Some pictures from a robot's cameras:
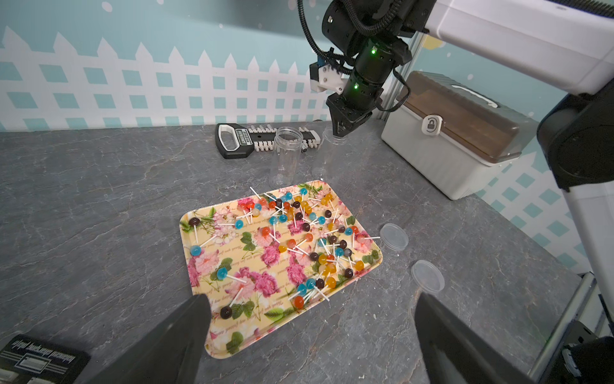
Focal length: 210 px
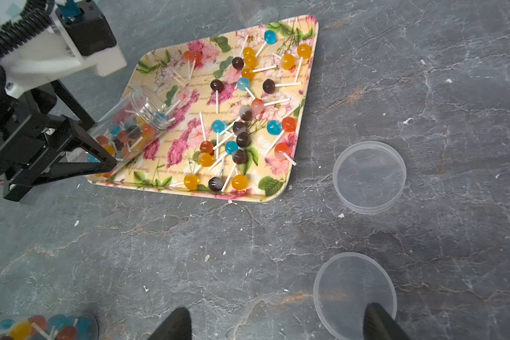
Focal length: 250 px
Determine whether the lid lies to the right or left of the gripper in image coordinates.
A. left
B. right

B

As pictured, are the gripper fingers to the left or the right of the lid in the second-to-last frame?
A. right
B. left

B

